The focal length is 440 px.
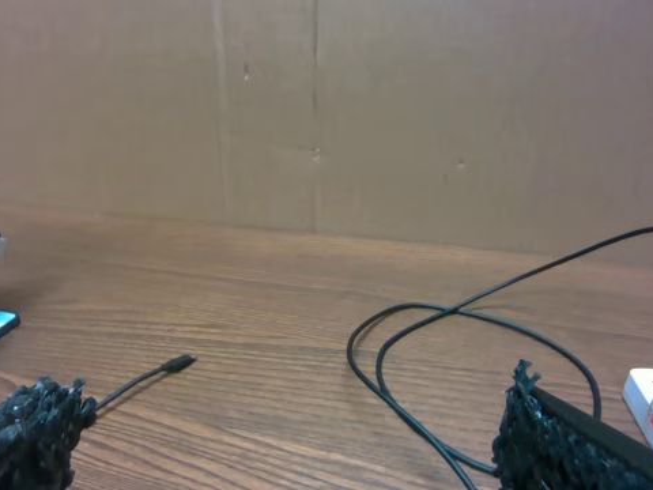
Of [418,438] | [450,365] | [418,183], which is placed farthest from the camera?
[418,183]

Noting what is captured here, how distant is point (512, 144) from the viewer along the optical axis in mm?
564

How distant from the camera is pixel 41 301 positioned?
0.481 meters

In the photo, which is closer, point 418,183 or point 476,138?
point 476,138

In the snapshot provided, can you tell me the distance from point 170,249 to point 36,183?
36.5cm

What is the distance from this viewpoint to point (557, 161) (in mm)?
559

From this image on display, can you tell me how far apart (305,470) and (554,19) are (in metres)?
0.527

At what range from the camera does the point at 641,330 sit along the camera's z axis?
0.450m

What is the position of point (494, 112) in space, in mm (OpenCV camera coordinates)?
(205, -163, 554)

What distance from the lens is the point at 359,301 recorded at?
492 millimetres

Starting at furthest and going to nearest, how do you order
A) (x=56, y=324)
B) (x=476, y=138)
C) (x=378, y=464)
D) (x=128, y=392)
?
(x=476, y=138) > (x=56, y=324) > (x=128, y=392) > (x=378, y=464)

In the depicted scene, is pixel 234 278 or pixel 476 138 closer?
pixel 234 278

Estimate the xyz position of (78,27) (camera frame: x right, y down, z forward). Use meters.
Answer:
(-0.375, -0.328, 0.634)

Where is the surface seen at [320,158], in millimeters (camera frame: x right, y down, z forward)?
(-10, -122, 625)

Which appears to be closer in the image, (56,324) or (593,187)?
(56,324)

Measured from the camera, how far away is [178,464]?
0.295 m

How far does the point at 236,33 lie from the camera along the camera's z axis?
1.925 feet

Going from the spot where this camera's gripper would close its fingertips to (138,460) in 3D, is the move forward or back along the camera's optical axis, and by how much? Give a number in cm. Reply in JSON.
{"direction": "forward", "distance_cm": 20.3}

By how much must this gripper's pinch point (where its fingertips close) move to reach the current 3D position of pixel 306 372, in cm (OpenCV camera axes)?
(-1.0, 7.6, 29.0)

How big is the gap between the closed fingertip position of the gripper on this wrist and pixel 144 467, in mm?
259

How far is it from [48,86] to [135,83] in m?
0.168

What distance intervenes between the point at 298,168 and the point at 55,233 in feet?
1.311

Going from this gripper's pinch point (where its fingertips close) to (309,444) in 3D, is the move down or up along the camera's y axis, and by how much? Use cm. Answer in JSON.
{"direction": "down", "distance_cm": 10.8}

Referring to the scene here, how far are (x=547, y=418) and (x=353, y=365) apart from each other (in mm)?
315

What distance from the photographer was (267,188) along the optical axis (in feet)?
2.166

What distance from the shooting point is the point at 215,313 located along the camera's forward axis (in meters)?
0.465

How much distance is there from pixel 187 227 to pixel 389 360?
41.5cm
